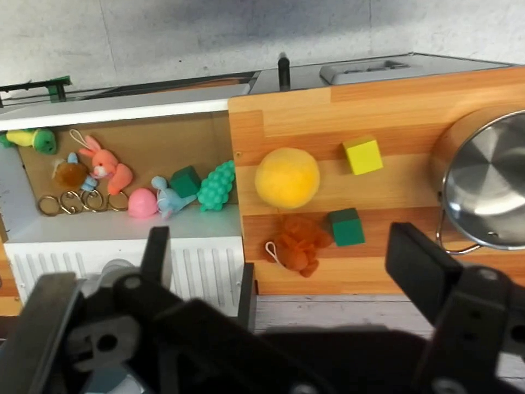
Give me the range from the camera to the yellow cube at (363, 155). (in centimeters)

39.4 cm.

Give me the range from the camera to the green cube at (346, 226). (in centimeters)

42.7 cm.

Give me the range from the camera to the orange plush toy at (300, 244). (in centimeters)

43.4 cm.

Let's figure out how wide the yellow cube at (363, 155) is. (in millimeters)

31 mm.

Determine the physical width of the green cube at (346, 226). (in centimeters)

3.3 cm.

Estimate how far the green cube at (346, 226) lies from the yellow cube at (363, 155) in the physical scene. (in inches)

3.1 in.

